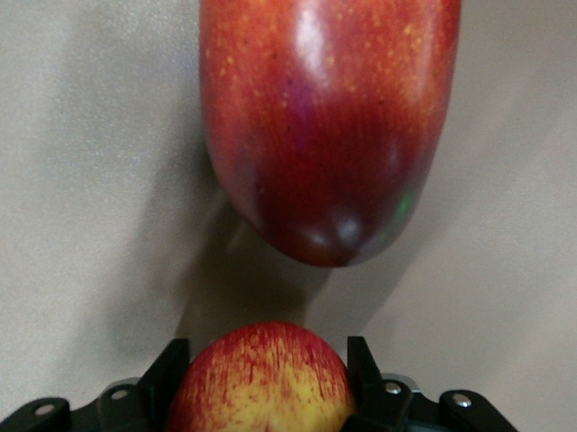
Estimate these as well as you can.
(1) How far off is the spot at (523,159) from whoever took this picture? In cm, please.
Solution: 15.3 centimeters
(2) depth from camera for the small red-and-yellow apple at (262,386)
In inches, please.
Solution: 4.0 inches
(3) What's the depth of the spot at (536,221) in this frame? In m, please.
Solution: 0.166 meters
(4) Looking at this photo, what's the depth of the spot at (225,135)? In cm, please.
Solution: 8.3 centimeters
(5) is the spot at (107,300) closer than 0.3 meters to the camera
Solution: yes
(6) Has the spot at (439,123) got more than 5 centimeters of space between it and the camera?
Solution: yes
